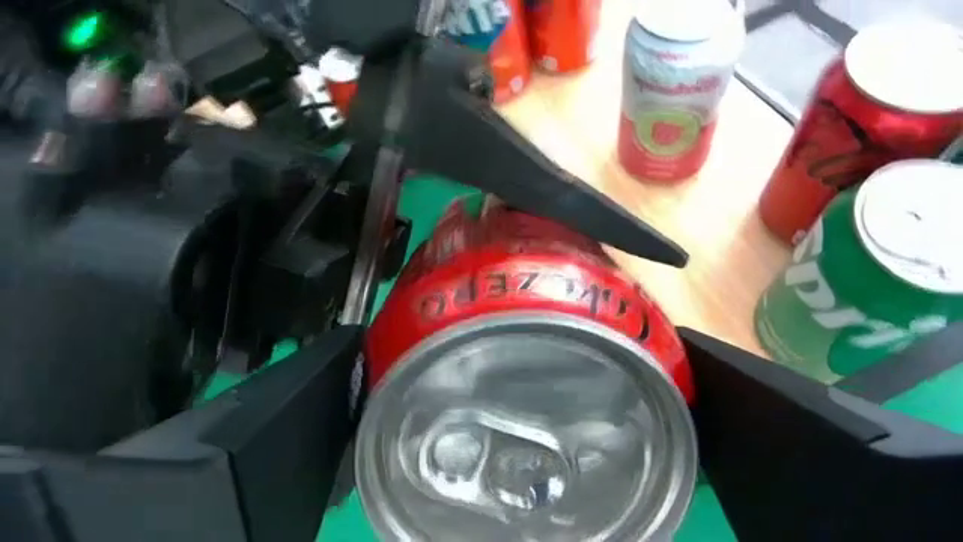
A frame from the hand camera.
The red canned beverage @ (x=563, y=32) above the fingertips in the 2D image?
Yes.
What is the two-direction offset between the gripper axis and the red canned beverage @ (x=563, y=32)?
It's 5.7 cm to the right and 9.4 cm up.
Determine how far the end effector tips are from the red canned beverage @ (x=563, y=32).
35.0 cm, roughly.
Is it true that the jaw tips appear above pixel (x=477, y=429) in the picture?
Yes.
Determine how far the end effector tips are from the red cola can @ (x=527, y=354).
3.6 cm, roughly.
